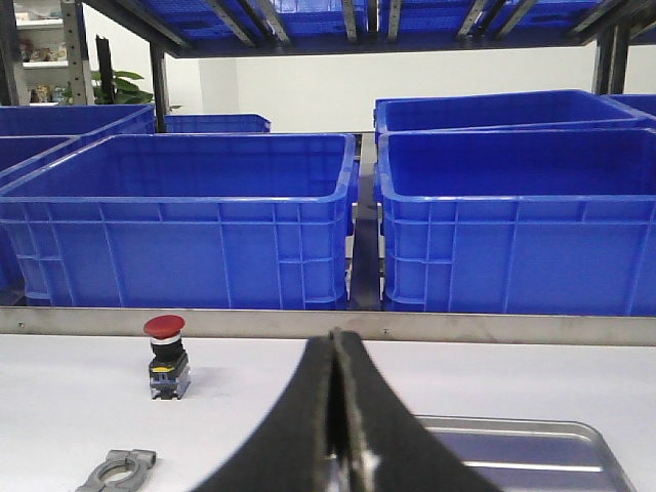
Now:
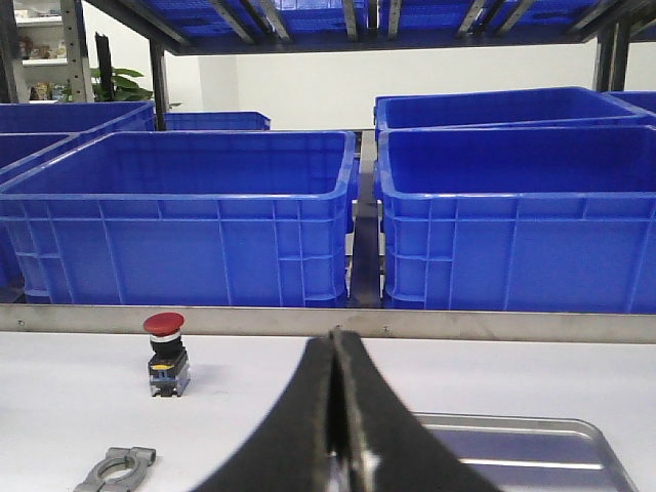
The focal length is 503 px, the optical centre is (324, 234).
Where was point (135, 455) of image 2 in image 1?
[136, 458]
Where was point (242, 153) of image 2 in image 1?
[242, 155]
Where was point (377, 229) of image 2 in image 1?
[377, 231]
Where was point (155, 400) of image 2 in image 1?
[155, 402]
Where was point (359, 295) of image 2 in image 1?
[359, 298]
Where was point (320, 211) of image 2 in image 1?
[320, 214]
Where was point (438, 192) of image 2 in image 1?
[437, 195]
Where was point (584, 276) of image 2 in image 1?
[584, 278]
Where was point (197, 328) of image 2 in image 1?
[197, 331]
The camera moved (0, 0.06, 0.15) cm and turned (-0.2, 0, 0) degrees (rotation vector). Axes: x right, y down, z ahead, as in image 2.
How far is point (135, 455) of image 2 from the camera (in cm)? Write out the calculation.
Same point in image 1: (136, 458)
Lens distortion: small
Corrected for the turn = (136, 458) rotated by (0.2, 0, 0) degrees = (136, 456)
Shift in x = 136 − 135 = 1 px, too small to triangulate
Estimated depth ≈ 40.5 cm
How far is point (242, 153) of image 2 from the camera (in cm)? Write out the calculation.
Same point in image 1: (242, 155)
Lens distortion: small
Corrected for the turn = (242, 155) rotated by (0.2, 0, 0) degrees = (242, 153)
Shift in x = 242 − 242 = 0 px, too small to triangulate
Estimated depth ≈ 85.3 cm
